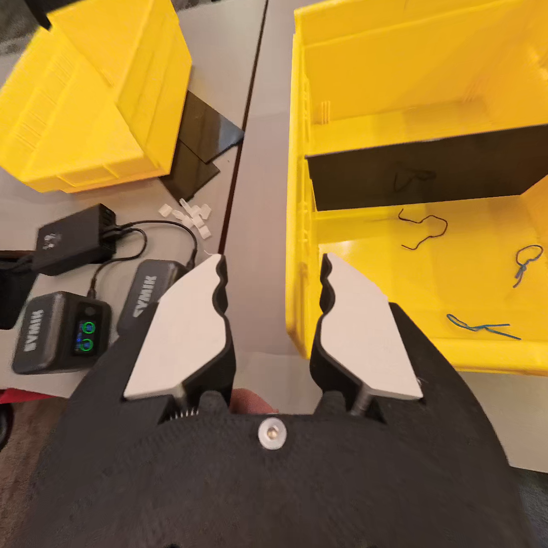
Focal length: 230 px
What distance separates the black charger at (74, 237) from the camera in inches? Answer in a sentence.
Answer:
The black charger at (74, 237) has a depth from the camera of 11.7 inches.
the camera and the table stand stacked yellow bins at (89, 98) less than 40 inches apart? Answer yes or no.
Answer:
Yes.
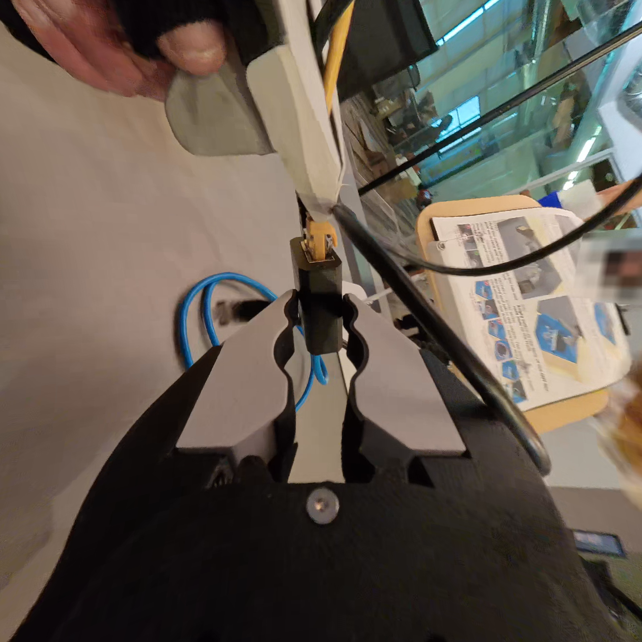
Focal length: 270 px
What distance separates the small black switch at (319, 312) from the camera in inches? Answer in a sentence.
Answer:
The small black switch at (319, 312) has a depth from the camera of 5.1 inches.
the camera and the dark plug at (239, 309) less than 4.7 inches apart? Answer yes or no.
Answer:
No.
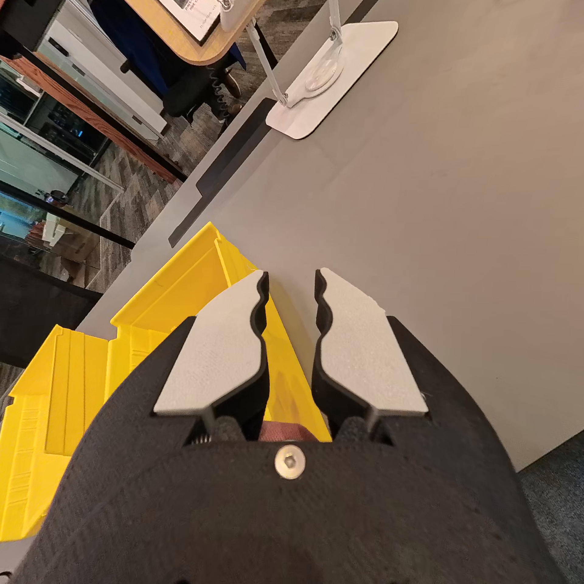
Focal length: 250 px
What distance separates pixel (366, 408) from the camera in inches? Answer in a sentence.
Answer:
Pixel (366, 408) has a depth from the camera of 2.5 inches.
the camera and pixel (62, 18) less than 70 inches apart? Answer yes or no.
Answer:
No.
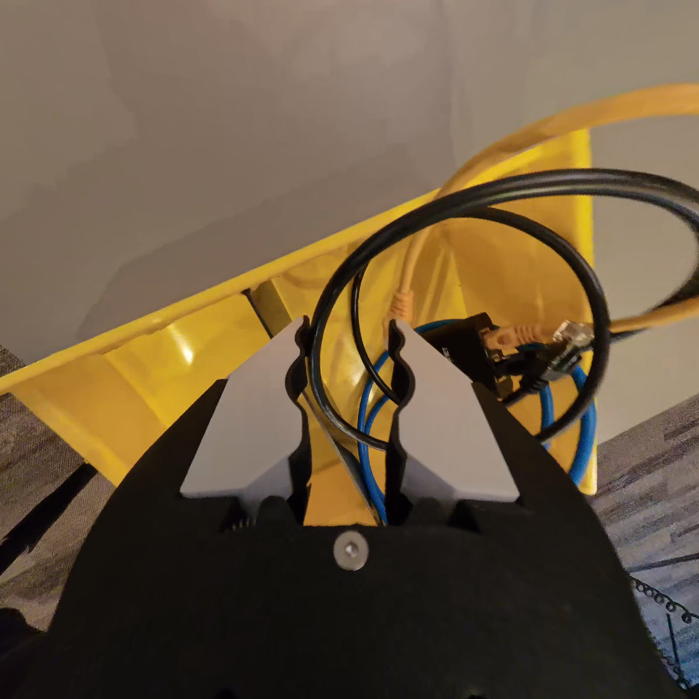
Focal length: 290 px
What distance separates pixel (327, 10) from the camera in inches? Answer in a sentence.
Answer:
Pixel (327, 10) has a depth from the camera of 6.2 inches.
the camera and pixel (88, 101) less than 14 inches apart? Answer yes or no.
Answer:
Yes.
